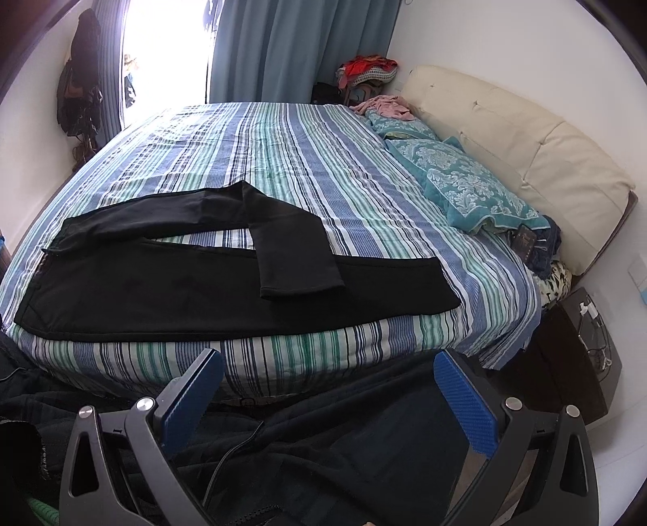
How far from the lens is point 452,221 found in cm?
65.2

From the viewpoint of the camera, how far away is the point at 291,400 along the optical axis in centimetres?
38.0

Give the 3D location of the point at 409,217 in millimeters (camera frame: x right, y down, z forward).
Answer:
(225, -165, 638)

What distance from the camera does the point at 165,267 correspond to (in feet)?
1.210

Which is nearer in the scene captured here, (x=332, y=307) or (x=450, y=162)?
(x=332, y=307)

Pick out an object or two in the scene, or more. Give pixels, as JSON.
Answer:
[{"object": "cream headboard", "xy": [525, 133]}]

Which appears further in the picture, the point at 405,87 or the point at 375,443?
the point at 405,87

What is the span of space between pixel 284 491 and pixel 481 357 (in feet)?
2.373

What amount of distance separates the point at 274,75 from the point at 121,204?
2.109m

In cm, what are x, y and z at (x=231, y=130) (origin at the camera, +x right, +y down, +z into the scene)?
(-42.8, -66.0, 91.5)

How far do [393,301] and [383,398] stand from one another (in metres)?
0.205

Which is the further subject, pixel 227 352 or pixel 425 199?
pixel 425 199

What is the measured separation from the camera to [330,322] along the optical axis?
0.369 meters

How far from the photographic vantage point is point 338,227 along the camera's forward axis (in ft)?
1.799

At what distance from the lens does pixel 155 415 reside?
2.33 inches

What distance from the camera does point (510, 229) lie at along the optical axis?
65.3 cm

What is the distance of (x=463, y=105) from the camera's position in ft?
3.006

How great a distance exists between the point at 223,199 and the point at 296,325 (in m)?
0.359
